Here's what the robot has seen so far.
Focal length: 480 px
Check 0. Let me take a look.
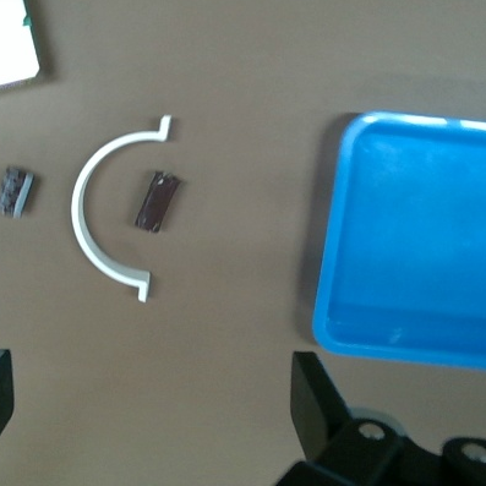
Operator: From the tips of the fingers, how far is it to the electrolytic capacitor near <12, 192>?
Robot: Roughly 373 millimeters
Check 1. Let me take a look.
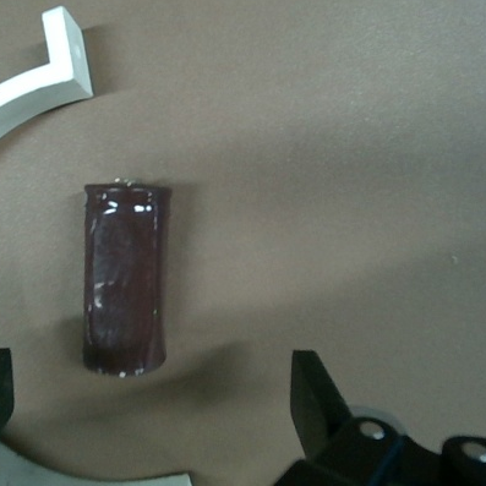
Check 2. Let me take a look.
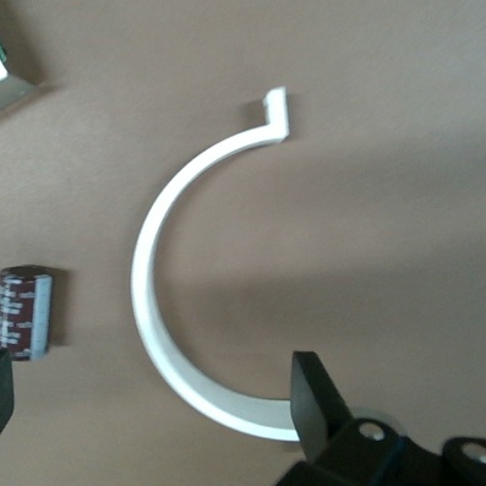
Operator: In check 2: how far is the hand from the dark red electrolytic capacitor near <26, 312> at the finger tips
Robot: Roughly 113 millimeters
